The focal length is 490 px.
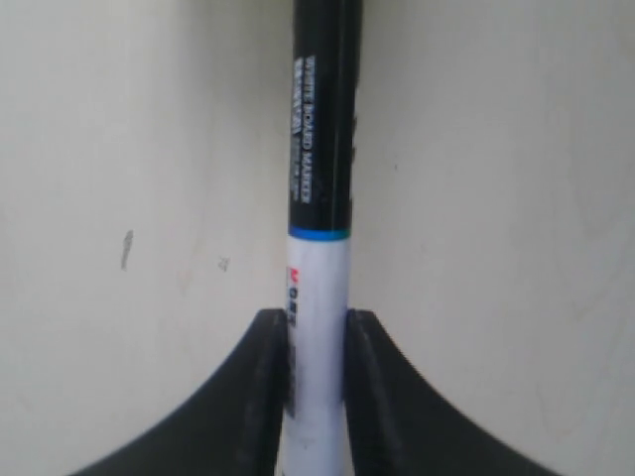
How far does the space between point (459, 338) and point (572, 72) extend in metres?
0.083

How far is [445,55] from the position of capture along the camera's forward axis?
137mm

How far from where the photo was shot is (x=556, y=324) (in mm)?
148

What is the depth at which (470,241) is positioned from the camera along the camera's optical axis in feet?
0.480

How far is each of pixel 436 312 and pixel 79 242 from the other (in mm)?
116

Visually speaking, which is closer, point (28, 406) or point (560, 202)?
point (560, 202)

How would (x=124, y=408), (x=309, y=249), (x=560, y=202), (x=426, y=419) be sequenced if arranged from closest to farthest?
(x=426, y=419) → (x=309, y=249) → (x=560, y=202) → (x=124, y=408)

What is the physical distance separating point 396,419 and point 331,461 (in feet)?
0.176

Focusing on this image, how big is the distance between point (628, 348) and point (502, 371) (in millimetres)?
37

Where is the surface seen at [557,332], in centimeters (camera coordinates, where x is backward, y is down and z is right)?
(-14.9, 3.5, 7.3)

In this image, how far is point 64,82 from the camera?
0.149 m

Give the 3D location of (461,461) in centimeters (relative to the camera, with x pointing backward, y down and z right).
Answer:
(-6.2, 3.1, 1.8)

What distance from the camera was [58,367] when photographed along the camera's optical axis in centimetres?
16.9

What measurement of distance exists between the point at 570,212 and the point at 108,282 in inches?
5.67

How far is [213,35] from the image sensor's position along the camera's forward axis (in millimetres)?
142

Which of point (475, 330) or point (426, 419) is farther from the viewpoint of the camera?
point (475, 330)

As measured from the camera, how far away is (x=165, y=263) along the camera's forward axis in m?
0.157

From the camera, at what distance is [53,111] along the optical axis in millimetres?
151

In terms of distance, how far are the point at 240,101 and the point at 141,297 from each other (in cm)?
7.2

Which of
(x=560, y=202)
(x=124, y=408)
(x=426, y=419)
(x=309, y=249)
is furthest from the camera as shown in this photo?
(x=124, y=408)

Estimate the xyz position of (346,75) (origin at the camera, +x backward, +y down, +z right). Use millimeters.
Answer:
(-100, -29, 6)

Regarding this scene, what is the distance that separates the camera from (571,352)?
15.0 cm
